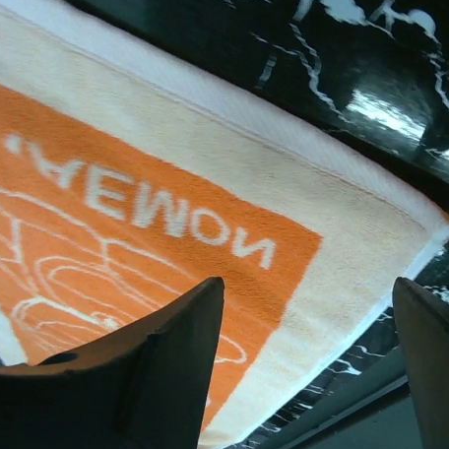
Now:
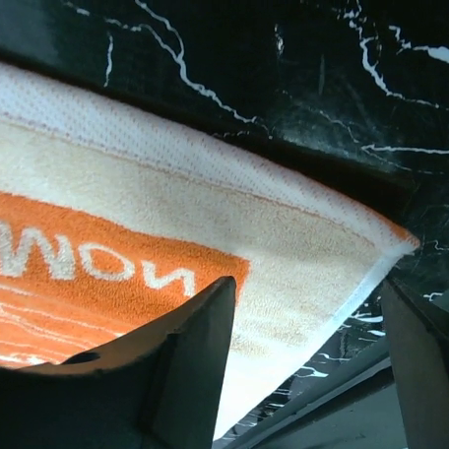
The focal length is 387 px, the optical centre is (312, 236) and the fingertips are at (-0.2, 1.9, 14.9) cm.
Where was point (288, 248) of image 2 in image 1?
[356, 228]
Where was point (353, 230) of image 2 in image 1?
[411, 216]
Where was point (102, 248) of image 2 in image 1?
[211, 214]
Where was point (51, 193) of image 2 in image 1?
[192, 162]
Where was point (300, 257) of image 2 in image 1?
[364, 238]
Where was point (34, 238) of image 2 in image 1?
[164, 199]
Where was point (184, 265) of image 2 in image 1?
[270, 236]
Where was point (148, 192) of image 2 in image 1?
[264, 168]
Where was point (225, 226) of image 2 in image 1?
[313, 203]
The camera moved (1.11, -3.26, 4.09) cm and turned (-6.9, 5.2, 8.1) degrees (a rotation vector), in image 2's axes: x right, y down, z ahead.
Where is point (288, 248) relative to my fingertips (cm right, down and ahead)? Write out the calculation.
In image 1: (356, 228)
Lens distortion: small
Without the rotation = (356, 228) rotated by (6.9, -5.2, -8.1) degrees = (316, 178)
Shift in y = 178 − 248 = -70 px
Pixels from centre = 178 − 236 = -58 px
Depth = (focal length × move down − pixels from centre × move ahead) / shift = (387 × (-3.26) − (-58) × 4.09) / (-70) = (-1261.62 − (-237.22)) / (-70) = -1024.4 / (-70) = 14.6 cm
Right of the camera = (x − centre x) × depth / focal length = (288 − 312) × 14.6 / 387 = -0.9 cm
Down from the camera = (y − centre y) × depth / focal length = (248 − 236) × 14.6 / 387 = 0.5 cm
From the fingertips = (right, down, depth) − fingertips = (-0.9, 0.5, 14.6) − (-0.2, 1.9, 14.9) = (-0.7, -1.4, -0.3) cm
Would the fingertips close on that exact spot? maybe
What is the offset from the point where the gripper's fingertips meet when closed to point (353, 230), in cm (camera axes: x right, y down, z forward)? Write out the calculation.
In image 1: (411, 216)
Lens distortion: small
Without the rotation = (411, 216) rotated by (6.9, -5.2, -8.1) degrees = (369, 158)
Shift in y = 158 − 230 = -72 px
Pixels from centre = 158 − 236 = -78 px
Depth = (focal length × move down − pixels from centre × move ahead) / shift = (387 × (-3.26) − (-78) × 4.09) / (-72) = (-1261.62 − (-319.02)) / (-72) = -942.6 / (-72) = 13.1 cm
Right of the camera = (x − centre x) × depth / focal length = (353 − 312) × 13.1 / 387 = 1.4 cm
Down from the camera = (y − centre y) × depth / focal length = (230 − 236) × 13.1 / 387 = -0.2 cm
From the fingertips = (right, down, depth) − fingertips = (1.4, -0.2, 13.1) − (-0.2, 1.9, 14.9) = (1.6, -2.1, -1.8) cm
Would the fingertips close on that exact spot? no
